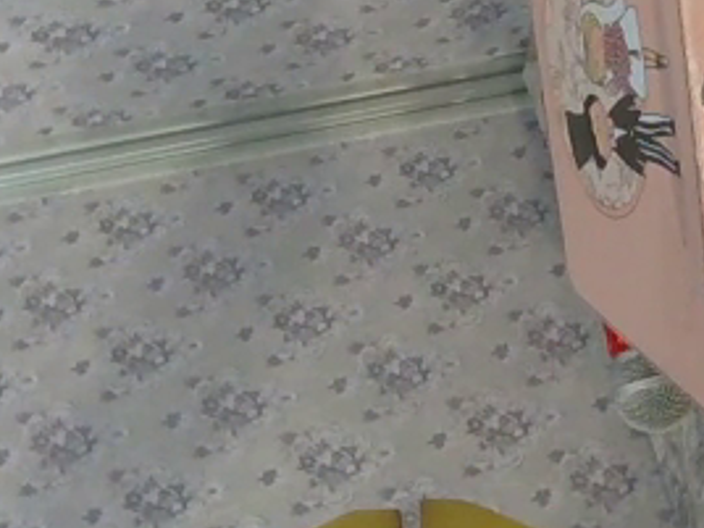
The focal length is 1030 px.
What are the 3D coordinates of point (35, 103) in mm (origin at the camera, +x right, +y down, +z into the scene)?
(-256, -131, 834)

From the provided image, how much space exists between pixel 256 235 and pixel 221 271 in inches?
1.68

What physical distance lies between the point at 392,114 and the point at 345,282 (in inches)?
6.37

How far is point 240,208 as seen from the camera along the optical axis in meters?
0.879

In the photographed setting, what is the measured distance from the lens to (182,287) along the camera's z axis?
849 mm

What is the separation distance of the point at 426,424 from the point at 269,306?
0.159 meters

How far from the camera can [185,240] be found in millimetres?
868

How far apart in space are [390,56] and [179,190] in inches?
8.43

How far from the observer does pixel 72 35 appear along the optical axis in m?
0.772

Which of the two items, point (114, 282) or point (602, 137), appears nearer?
point (602, 137)

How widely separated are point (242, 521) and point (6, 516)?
0.565 ft

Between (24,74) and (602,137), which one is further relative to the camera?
(24,74)

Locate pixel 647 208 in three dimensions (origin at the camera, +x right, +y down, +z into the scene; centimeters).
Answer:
(11.6, -2.2, 39.6)

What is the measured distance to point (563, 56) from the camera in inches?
18.04

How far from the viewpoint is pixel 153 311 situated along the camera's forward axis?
0.841 metres

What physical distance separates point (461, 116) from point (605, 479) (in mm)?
335

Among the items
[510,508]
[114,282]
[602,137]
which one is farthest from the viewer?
[114,282]

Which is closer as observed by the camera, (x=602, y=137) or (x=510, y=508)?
(x=602, y=137)

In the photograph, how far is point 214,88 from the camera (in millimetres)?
862

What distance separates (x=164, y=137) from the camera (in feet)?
2.923

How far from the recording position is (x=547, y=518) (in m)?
0.759

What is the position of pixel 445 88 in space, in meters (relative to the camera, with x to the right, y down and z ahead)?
(0.083, -0.157, 0.903)

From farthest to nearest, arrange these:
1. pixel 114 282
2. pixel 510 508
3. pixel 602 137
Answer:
pixel 114 282, pixel 510 508, pixel 602 137
